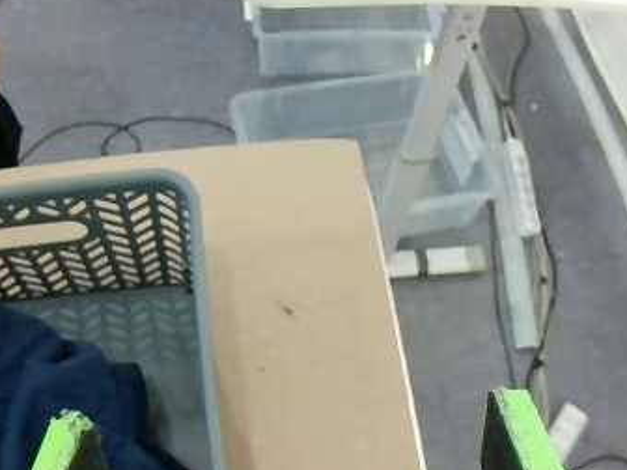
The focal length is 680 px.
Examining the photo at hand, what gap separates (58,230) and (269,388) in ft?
0.621

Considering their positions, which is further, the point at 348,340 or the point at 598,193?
the point at 598,193

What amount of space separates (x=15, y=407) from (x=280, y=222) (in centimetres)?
24.1

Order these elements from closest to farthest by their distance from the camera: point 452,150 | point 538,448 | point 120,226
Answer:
point 538,448 < point 120,226 < point 452,150

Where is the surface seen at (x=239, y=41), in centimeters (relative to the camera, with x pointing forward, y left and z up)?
(180.2, 19.9, 52.8)

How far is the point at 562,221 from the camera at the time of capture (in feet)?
5.239

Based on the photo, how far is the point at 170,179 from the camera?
353 mm

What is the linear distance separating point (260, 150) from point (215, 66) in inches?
51.56

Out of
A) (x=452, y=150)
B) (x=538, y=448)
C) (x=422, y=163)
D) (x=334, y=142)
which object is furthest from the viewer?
(x=452, y=150)

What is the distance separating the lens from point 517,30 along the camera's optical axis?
191.0cm

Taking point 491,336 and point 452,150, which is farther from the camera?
point 452,150

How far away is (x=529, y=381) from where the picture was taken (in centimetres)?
139.4

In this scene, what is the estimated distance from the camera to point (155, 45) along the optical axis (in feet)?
5.819

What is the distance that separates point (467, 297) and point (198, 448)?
1155mm

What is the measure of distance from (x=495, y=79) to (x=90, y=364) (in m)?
1.663

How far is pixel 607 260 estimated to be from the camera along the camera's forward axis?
1.553 meters

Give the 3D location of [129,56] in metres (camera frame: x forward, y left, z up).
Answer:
(1.748, 0.492, 0.483)

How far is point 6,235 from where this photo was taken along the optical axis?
0.468 m

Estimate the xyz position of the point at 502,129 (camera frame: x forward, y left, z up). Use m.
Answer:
(1.707, -0.489, 0.276)

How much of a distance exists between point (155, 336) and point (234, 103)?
1.099 metres

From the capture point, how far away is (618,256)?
1.562 metres

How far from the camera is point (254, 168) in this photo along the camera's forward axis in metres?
0.509

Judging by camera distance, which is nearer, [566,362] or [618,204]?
[566,362]
